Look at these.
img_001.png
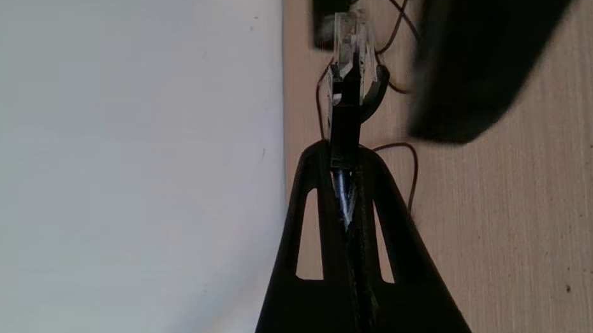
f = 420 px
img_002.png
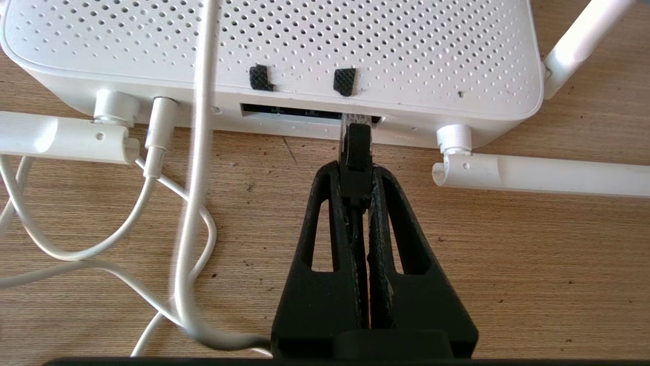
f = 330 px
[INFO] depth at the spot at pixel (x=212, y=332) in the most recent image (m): 0.130
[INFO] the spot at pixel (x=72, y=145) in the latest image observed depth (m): 0.121
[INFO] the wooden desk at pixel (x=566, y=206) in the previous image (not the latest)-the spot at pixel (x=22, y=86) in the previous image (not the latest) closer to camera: wooden desk at pixel (x=566, y=206) in the previous image (not the latest)
